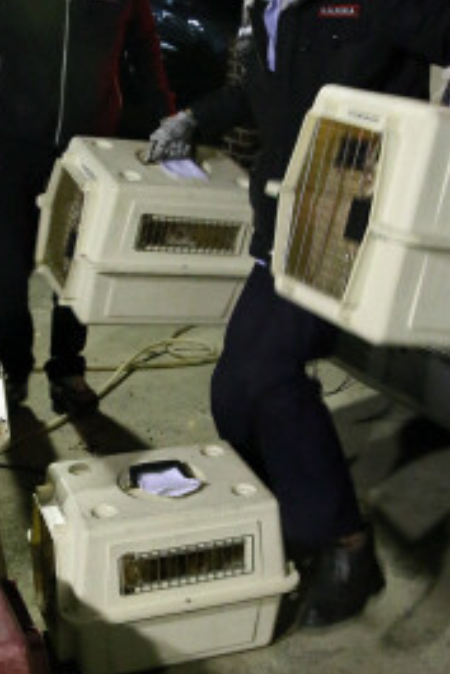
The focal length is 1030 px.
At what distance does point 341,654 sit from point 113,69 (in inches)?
88.8

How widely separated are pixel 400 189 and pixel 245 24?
39.0 inches

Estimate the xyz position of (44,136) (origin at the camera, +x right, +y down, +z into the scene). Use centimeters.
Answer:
(-66, -73, 370)

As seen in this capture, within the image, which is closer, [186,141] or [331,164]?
[331,164]

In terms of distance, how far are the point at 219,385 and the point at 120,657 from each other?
0.79 meters

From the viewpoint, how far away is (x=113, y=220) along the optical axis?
9.44 feet

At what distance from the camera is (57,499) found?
2592 mm

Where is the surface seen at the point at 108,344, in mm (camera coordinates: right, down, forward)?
(-543, 35, 4710)

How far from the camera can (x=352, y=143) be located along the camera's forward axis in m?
2.31

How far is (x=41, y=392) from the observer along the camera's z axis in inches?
162

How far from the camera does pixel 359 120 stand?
7.25 feet

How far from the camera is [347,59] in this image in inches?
98.5

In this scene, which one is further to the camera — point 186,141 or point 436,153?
point 186,141

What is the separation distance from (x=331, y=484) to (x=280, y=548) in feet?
0.87

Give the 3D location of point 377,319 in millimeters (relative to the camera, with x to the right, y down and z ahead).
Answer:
(312, -37, 2134)

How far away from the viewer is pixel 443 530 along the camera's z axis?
3321 millimetres

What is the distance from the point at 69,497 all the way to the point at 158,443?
1.28 meters

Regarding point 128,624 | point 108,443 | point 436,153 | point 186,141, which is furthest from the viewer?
point 108,443

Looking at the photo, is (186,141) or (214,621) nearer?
(214,621)

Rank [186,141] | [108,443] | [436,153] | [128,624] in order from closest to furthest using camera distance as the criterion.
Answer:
[436,153] < [128,624] < [186,141] < [108,443]

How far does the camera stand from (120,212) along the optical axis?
2.88 metres

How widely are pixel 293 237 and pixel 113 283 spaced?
72 cm

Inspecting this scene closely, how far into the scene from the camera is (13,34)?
3648 millimetres
